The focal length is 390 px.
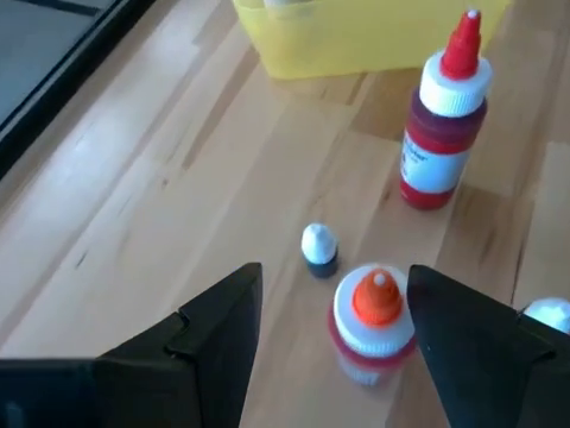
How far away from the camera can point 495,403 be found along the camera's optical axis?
0.065 meters

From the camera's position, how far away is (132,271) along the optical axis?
25.2 cm

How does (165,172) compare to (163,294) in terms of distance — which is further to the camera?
(165,172)

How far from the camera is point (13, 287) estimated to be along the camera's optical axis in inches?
10.30

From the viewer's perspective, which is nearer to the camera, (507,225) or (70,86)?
(507,225)

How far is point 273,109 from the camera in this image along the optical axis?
0.970 feet

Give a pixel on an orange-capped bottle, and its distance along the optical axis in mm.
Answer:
[375,312], 118 mm

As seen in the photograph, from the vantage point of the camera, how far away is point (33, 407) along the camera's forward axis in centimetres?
3.6

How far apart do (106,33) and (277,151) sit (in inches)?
8.37

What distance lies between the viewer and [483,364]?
2.69 inches

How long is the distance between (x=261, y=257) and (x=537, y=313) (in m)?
0.149

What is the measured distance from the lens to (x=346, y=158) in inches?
10.38

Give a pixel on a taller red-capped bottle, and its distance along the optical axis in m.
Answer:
(445, 113), 0.165 m

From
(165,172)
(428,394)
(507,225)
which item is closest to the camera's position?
(428,394)

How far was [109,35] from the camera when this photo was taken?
360mm

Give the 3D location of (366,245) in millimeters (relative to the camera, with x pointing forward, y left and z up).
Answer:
(232, -50, -19)

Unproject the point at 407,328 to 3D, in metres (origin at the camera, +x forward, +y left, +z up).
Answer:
(0.121, -0.040, -0.037)

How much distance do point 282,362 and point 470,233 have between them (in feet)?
0.436
